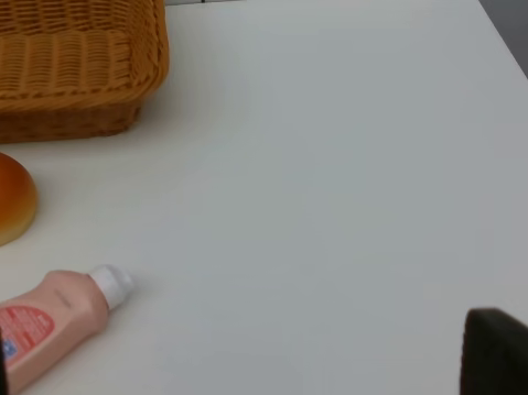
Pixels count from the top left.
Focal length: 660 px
(1) Do I correct left or right to get aligned with the pink bottle?
A: right B: left
Solution: B
(2) Where along the depth axis is the pink bottle, counting from the camera?
A: 392 millimetres B: 765 millimetres C: 1493 millimetres
Solution: A
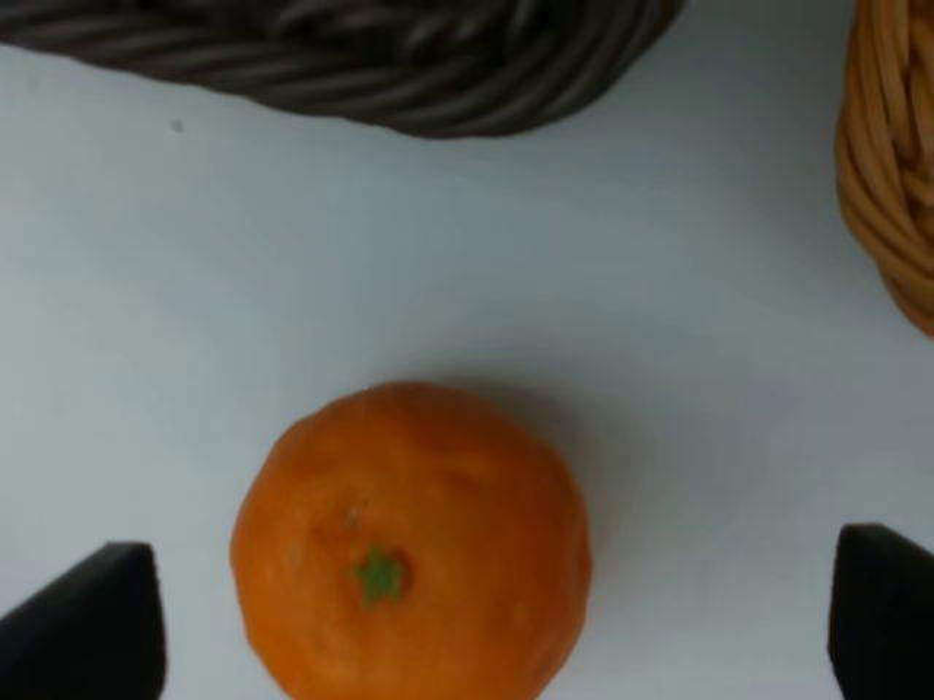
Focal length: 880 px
(3) Do I correct left or right to get aligned with the tan basket seen at column 886, row 120?
A: right B: left
Solution: A
(4) Where along the depth axis is the tan basket seen at column 886, row 120, counting from the camera?
A: 142 millimetres B: 92 millimetres C: 340 millimetres D: 220 millimetres
Solution: A
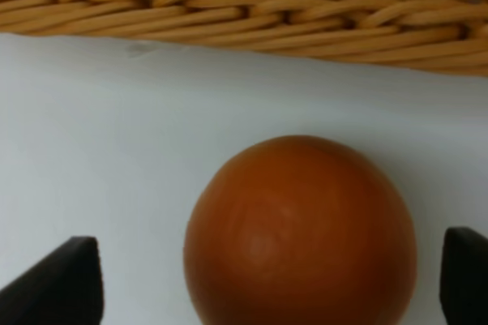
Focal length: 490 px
(5) Do I correct left or right to get aligned with the tan basket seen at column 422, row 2?
A: right B: left
Solution: A
(6) Where along the depth axis is the tan basket, counting from the camera?
A: 206 millimetres B: 125 millimetres C: 76 millimetres
Solution: B
